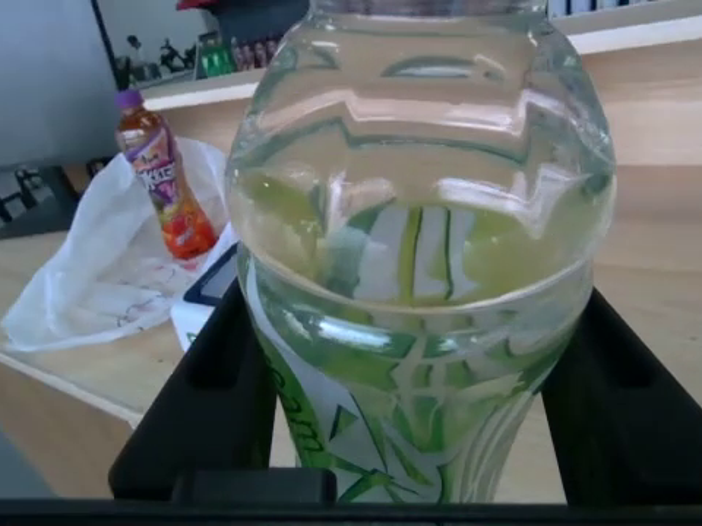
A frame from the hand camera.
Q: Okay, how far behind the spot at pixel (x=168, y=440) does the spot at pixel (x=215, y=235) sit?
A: around 0.611 m
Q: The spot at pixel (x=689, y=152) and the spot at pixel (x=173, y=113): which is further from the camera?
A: the spot at pixel (x=173, y=113)
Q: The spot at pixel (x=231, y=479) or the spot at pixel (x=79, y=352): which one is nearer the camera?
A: the spot at pixel (x=231, y=479)
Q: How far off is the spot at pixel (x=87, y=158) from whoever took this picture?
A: around 0.918 m
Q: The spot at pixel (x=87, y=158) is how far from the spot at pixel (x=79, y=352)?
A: around 0.520 m
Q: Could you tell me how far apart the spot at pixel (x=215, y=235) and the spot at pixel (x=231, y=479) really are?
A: around 0.647 m
